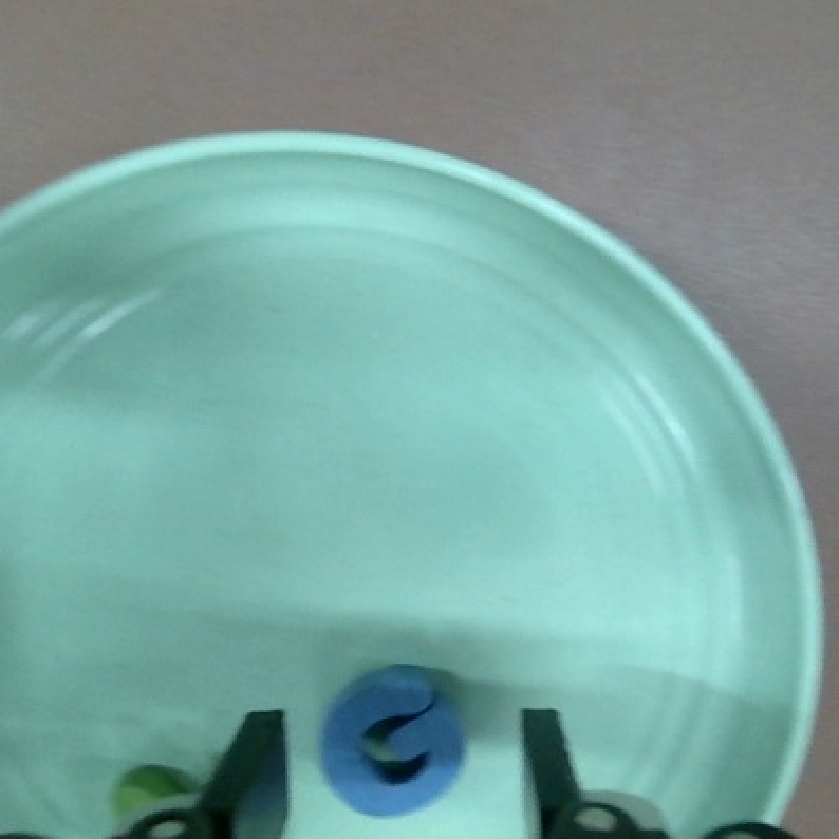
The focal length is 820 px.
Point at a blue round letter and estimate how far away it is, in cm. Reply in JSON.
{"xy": [396, 742], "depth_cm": 17.8}
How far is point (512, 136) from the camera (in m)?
0.163
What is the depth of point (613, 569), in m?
0.175
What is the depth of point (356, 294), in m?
0.164
